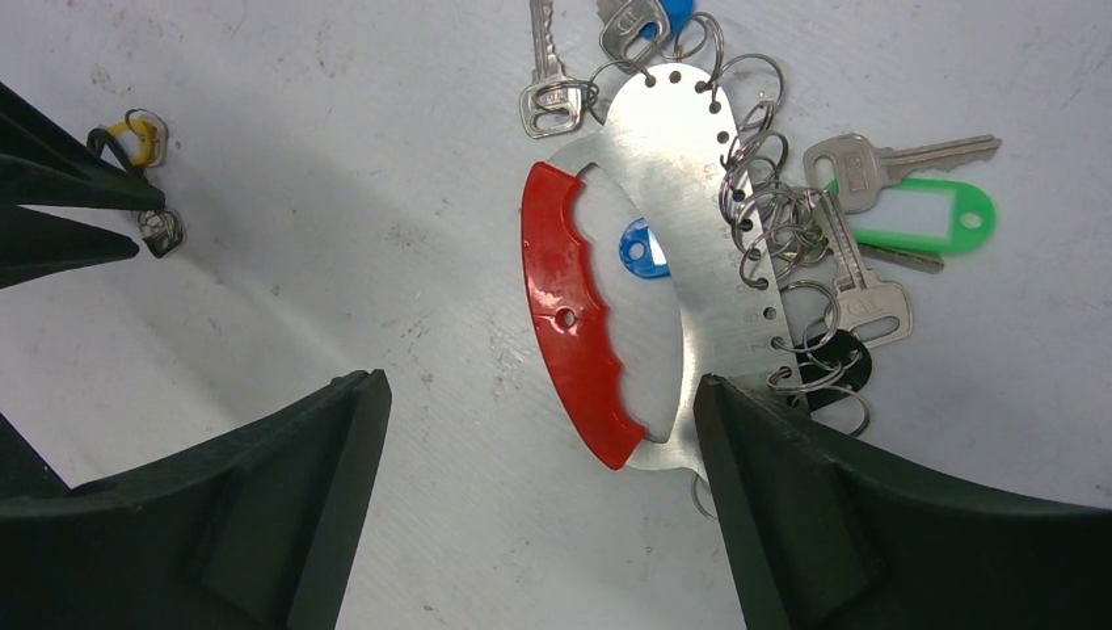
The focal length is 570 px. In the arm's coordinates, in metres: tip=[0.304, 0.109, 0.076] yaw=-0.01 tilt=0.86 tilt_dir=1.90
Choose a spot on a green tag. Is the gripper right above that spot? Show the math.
Green tag: pixel (971, 210)
Going straight down, the gripper lands at: (607, 351)
Offset right in the picture ≈ 0.113 m
Offset up in the picture ≈ 0.049 m
Picture right, in the arm's axes = (cos(yaw), sin(yaw)) = (cos(-0.01), sin(-0.01)) = (1.000, -0.010)
Picture up, in the arm's axes = (-sin(yaw), cos(yaw)) = (0.010, 1.000)
Move = offset right × picture right + offset up × picture up = 0.113 × (1.000, -0.010) + 0.049 × (0.010, 1.000) = (0.113, 0.048) m
Goal = tip + move = (0.304, 0.109) + (0.113, 0.048) = (0.417, 0.157) m
Length of the move = √(0.113² + 0.048²) = 0.123 m
Lined up (within 0.02 m)? 0.123 ≥ 0.02, so no
